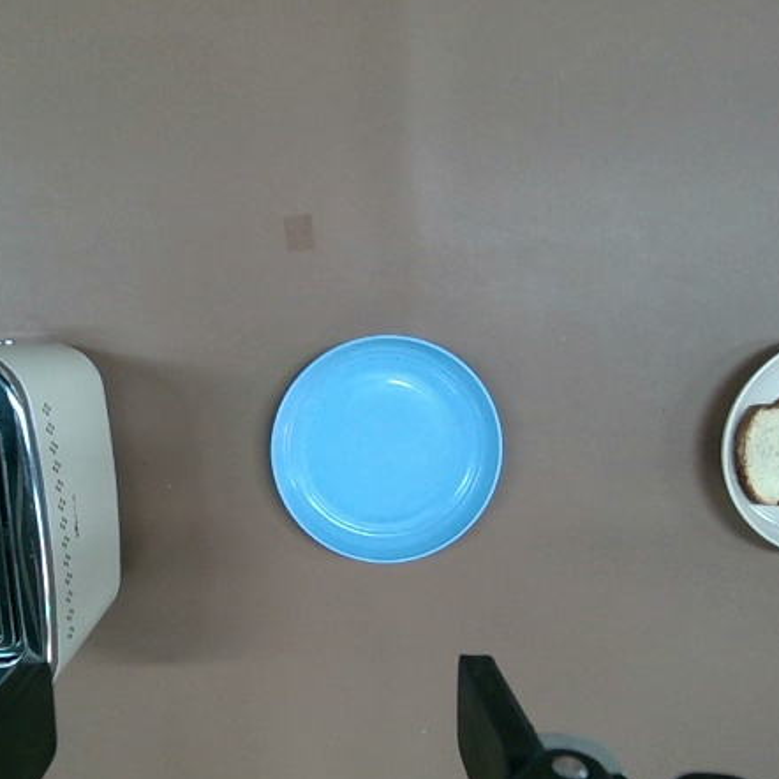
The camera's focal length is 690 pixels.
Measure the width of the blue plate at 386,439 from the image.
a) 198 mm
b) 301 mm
a
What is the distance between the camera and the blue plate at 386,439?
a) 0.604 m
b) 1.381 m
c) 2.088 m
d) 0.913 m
a
